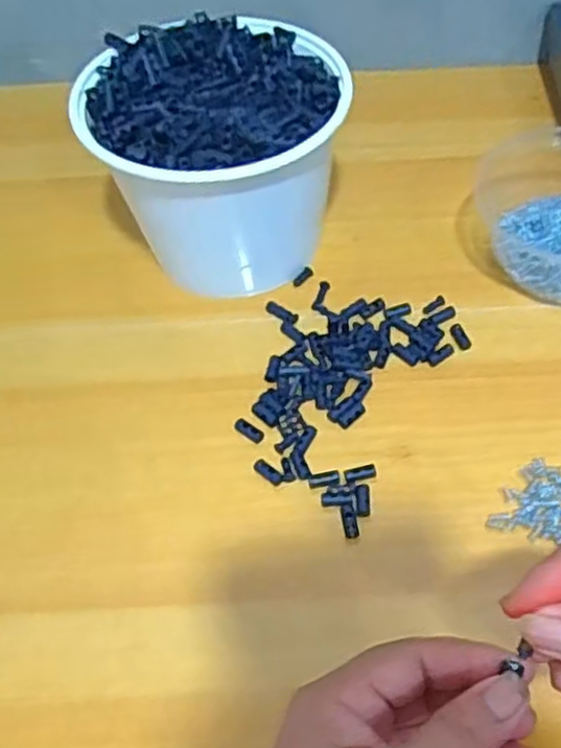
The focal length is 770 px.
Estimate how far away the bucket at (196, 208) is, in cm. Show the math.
Endpoints: (67, 113), (349, 113)
True size ≈ 18.8 cm
Apparent size = 349 − 67 = 282 px
Distance from the camera = focal length × true size / apparent size = 770 × 18.8 / 282 = 51.3 cm
